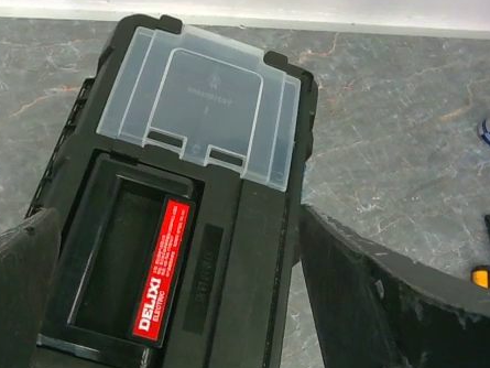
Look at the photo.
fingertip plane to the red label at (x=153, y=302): 2.2 cm
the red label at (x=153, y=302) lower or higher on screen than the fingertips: Lower
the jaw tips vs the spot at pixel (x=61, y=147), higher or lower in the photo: Lower
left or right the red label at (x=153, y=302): Left
